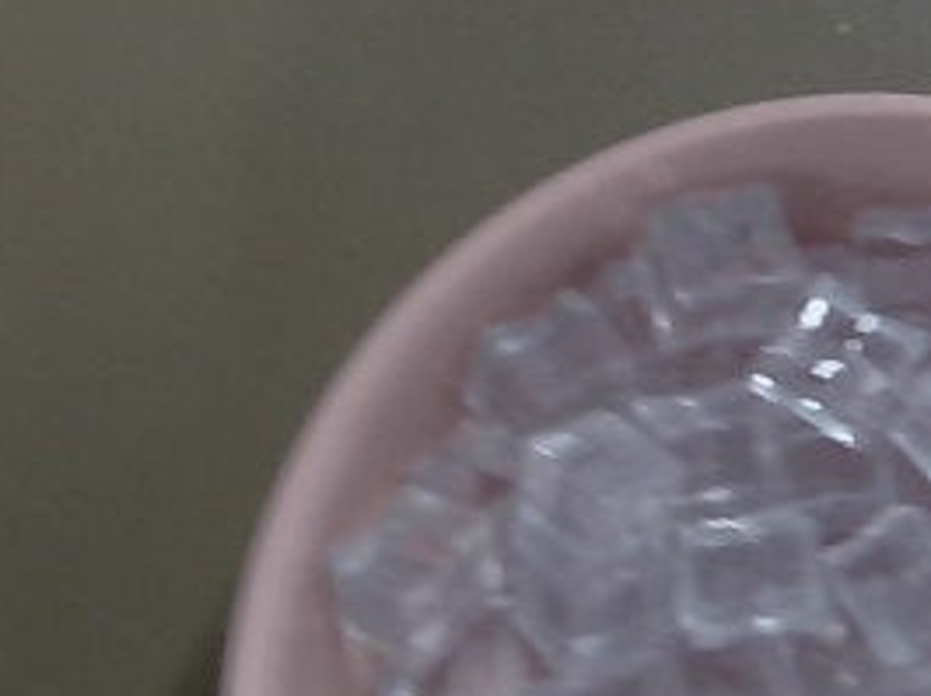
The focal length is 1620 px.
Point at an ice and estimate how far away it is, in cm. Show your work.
Position in the image: (838, 368)
Edge pixels: (781, 328), (895, 396)
Size in the image = √((895 - 781)² + (396 - 328)²) = 133 px
Real size ≈ 2.4 cm
Depth = focal length · real size / size in the image = 1620 · 2.4 / 133 = 29.2 cm
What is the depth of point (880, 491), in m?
0.288
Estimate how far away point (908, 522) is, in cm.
28.6
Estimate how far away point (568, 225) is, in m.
0.262
